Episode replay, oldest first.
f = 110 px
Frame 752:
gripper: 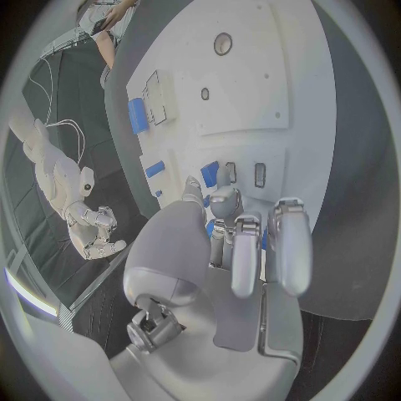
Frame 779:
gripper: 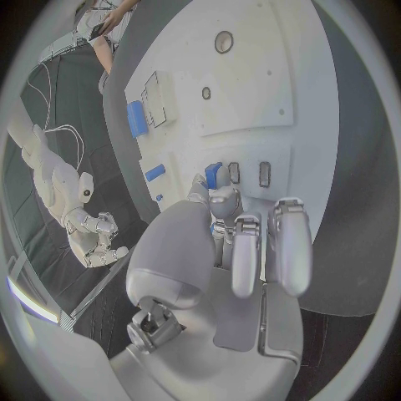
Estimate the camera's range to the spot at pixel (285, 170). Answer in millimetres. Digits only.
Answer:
95
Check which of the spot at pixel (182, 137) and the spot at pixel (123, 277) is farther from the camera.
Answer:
spot at pixel (123, 277)
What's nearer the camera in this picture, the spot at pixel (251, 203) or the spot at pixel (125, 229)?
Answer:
spot at pixel (251, 203)
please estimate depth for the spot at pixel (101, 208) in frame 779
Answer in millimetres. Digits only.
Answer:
803
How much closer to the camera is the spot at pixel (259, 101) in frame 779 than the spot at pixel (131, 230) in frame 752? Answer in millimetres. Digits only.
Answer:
1129
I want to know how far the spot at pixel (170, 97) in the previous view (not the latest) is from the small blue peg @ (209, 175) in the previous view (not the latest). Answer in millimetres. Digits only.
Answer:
119
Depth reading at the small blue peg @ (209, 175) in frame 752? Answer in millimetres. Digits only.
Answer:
130
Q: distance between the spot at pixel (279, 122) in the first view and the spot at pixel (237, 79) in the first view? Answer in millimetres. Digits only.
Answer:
53
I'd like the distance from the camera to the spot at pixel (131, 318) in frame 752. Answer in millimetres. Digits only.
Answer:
533
